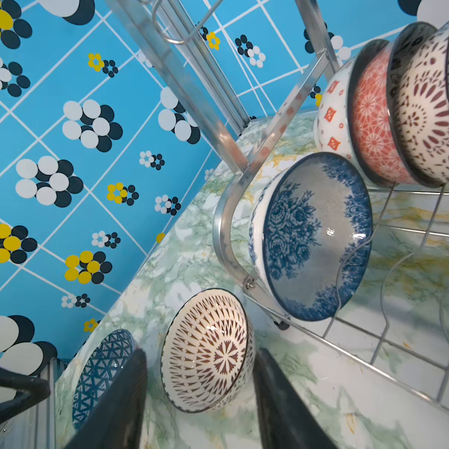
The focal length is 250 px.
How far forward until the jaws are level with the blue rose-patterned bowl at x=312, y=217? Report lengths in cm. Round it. Approx. 15 cm.
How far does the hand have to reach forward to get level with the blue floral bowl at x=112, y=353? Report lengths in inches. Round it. Approx. 8 in.
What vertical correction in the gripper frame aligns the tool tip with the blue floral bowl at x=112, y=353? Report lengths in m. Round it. 0.26 m down.
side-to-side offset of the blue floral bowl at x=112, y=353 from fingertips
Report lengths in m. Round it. 0.13 m left.
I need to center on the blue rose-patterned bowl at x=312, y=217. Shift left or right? Right.
